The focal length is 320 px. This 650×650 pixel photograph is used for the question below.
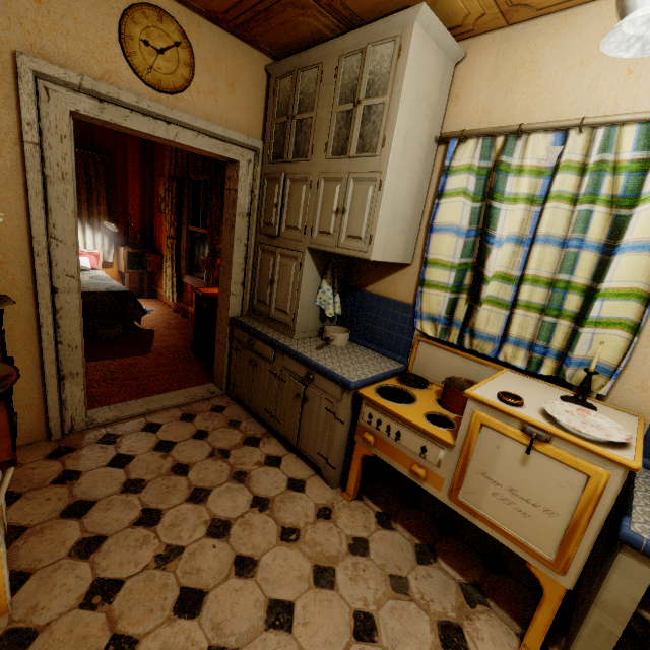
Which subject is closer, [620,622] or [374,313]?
[620,622]

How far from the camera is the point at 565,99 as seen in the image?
5.52 feet

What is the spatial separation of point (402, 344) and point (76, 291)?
2.28m

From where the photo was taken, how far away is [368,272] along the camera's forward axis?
2666 millimetres

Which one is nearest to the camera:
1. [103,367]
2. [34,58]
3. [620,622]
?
[620,622]

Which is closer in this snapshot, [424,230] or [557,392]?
[557,392]

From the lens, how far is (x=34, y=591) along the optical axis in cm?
140

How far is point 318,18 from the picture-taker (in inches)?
79.5

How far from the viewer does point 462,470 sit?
5.14ft

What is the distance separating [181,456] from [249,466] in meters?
0.49

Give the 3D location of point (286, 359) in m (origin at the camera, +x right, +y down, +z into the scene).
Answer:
(-0.29, 0.26, 2.45)

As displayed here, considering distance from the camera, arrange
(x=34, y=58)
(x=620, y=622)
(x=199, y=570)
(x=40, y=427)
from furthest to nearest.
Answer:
(x=40, y=427) > (x=34, y=58) > (x=199, y=570) > (x=620, y=622)

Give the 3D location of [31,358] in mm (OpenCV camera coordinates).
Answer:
(-1881, 212, 2086)

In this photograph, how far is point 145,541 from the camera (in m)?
1.69

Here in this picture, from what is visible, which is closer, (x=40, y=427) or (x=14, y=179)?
(x=14, y=179)

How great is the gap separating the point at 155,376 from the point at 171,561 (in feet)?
6.89

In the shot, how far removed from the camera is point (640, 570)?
116 cm

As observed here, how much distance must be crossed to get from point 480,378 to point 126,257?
593cm

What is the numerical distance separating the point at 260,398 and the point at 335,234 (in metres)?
1.50

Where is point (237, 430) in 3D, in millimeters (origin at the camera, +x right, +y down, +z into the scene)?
(-729, 872, 2697)

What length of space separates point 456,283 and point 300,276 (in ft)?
3.68

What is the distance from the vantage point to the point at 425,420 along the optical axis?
5.78 feet

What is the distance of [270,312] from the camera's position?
9.12 feet
